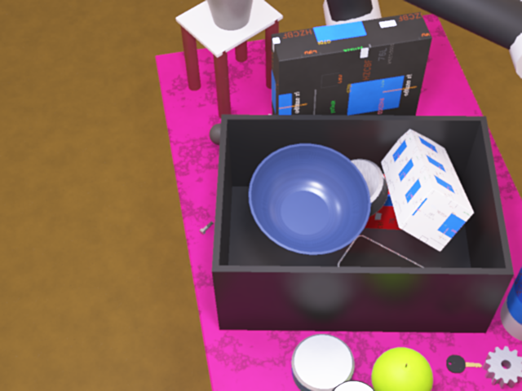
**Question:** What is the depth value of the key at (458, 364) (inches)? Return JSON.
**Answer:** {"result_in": 45.2}

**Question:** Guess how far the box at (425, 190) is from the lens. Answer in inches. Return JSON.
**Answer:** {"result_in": 41.3}

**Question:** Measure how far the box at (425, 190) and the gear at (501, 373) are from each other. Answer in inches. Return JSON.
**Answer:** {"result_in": 11.1}

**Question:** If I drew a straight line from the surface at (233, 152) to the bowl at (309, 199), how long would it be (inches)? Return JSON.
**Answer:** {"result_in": 6.4}

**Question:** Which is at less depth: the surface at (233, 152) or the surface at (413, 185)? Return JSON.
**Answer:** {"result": "surface at (413, 185)"}

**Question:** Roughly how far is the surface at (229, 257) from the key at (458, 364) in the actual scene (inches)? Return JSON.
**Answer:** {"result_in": 14.4}

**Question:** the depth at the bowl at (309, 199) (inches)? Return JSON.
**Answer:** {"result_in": 45.6}

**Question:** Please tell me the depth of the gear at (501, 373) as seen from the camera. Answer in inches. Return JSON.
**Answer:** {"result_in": 44.1}

